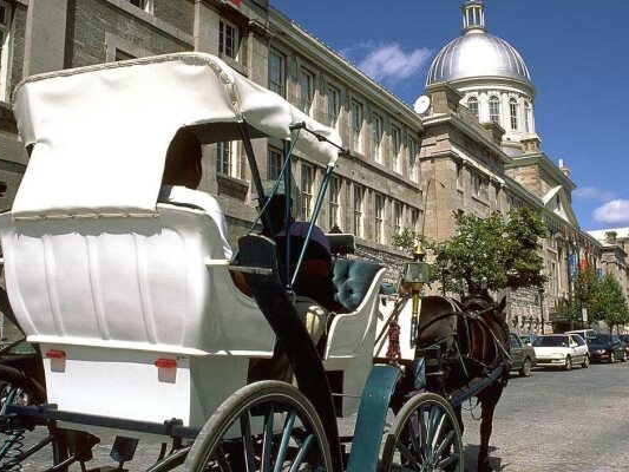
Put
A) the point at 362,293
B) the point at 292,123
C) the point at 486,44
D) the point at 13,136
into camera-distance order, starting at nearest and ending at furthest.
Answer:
1. the point at 292,123
2. the point at 362,293
3. the point at 13,136
4. the point at 486,44

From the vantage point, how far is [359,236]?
98.9 ft

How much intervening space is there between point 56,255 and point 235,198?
1762cm

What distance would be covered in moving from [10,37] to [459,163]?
28794mm

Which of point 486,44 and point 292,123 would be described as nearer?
point 292,123

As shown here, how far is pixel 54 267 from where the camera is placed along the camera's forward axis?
354 cm

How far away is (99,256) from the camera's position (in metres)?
3.39

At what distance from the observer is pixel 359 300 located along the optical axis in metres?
4.68

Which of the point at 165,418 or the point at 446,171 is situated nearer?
the point at 165,418

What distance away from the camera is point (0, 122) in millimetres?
14796

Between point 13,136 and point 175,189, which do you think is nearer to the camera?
point 175,189

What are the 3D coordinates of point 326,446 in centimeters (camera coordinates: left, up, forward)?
(-6, -109, 343)

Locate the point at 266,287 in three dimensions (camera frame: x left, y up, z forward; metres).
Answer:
(0.23, -0.25, 3.18)

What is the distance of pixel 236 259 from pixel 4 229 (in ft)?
4.51

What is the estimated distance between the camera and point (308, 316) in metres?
4.01

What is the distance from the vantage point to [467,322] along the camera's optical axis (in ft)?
21.1

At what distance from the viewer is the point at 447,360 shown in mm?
5858

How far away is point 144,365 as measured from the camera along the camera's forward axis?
337 cm

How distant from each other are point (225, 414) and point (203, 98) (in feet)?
5.16

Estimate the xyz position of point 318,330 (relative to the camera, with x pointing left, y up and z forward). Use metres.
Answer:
(-0.02, -0.57, 4.02)

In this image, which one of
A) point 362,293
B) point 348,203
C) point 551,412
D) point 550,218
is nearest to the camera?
point 362,293

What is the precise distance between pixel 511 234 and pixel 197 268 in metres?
30.8

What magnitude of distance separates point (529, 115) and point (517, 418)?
6961 centimetres
